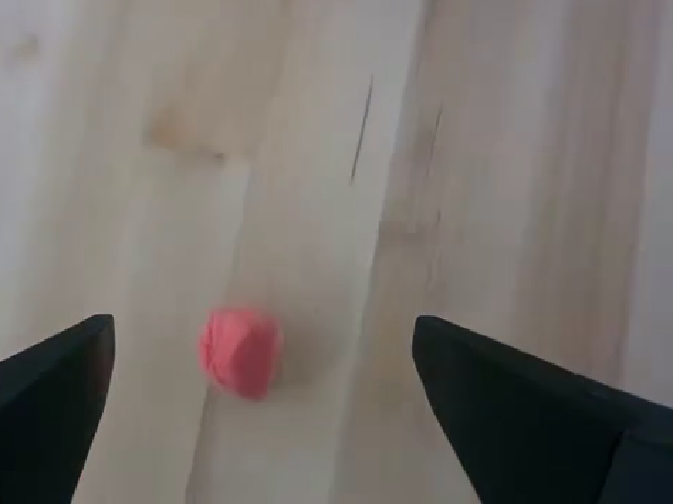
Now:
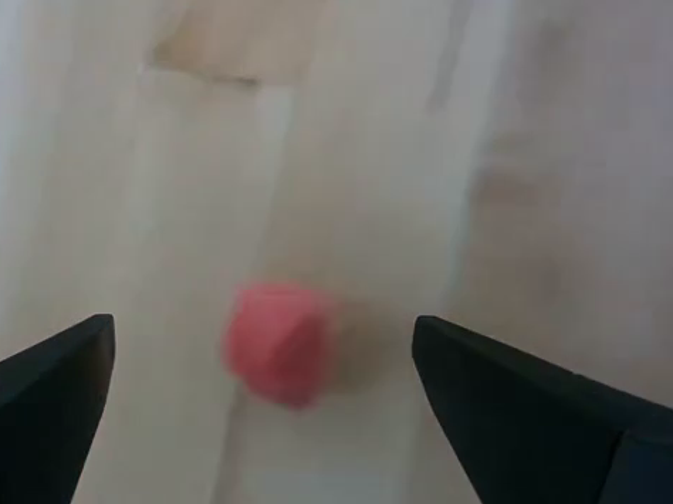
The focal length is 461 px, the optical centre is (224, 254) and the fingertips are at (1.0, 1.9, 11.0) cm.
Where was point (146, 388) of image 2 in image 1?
[135, 389]
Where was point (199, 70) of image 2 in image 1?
[181, 146]
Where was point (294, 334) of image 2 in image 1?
[250, 343]
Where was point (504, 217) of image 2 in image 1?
[404, 259]
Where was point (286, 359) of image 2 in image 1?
[245, 362]
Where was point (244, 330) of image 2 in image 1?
[212, 339]
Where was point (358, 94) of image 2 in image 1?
[298, 167]
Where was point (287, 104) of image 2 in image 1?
[247, 173]
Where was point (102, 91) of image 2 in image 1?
[107, 160]
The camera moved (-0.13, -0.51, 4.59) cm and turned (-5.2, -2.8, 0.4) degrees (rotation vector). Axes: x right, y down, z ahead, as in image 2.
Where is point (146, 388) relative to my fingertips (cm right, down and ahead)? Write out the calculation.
Match in image 1: (135, 389)
Lens distortion: small
With the camera's turn undone = (135, 389) rotated by (5.2, 2.8, -0.4) degrees = (161, 344)
Disparity in y = 344 − 388 = -44 px
Pixels from centre = 344 − 254 = 90 px
Depth = (focal length × move down − pixels from centre × move ahead) ÷ disparity = (461 × (-0.51) − 90 × 4.59) ÷ (-44) = (-235.11 − 413.1) ÷ (-44) = -648.21 ÷ (-44) = 14.7 cm
Right of the camera = (x − centre x) × depth ÷ focal length = (146 − 224) × 14.7 ÷ 461 = -2.5 cm
Down from the camera = (y − centre y) × depth ÷ focal length = (388 − 254) × 14.7 ÷ 461 = 4.3 cm
From the fingertips = (right, down, depth) − fingertips = (-2.5, 4.3, 14.7) − (1.0, 1.9, 11.0) = (-3.5, 2.4, 3.7) cm
Would the fingertips close on that exact spot? no
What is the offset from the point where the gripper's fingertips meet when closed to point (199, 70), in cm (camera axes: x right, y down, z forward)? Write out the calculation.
Match in image 1: (181, 146)
Lens distortion: small
With the camera's turn undone = (181, 146) rotated by (5.2, 2.8, -0.4) degrees = (202, 101)
Disparity in y = 101 − 70 = 31 px
Pixels from centre = 101 − 254 = -153 px
Depth = (focal length × move down − pixels from centre × move ahead) ÷ disparity = (461 × (-0.51) − (-153) × 4.59) ÷ 31 = (-235.11 − (-702.27)) ÷ 31 = 467.16 ÷ 31 = 15.1 cm
Right of the camera = (x − centre x) × depth ÷ focal length = (199 − 224) × 15.1 ÷ 461 = -0.8 cm
Down from the camera = (y − centre y) × depth ÷ focal length = (70 − 254) × 15.1 ÷ 461 = -6.0 cm
From the fingertips = (right, down, depth) − fingertips = (-0.8, -6.0, 15.1) − (1.0, 1.9, 11.0) = (-1.8, -7.9, 4.1) cm
Would the fingertips close on that exact spot? no
